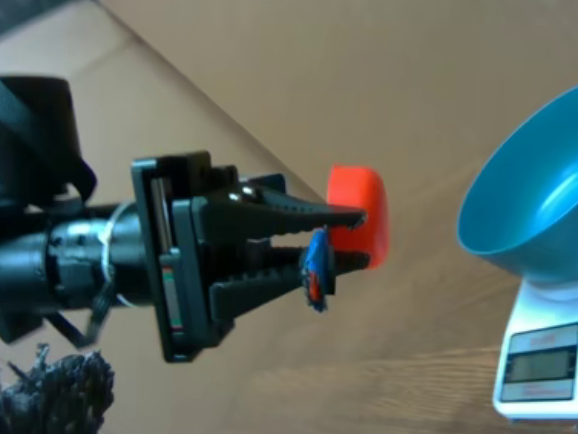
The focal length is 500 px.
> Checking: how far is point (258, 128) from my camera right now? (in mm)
1045 millimetres
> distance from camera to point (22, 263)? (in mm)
269 millimetres
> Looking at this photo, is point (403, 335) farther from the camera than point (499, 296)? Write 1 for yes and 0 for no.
1
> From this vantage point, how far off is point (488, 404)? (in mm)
390 millimetres
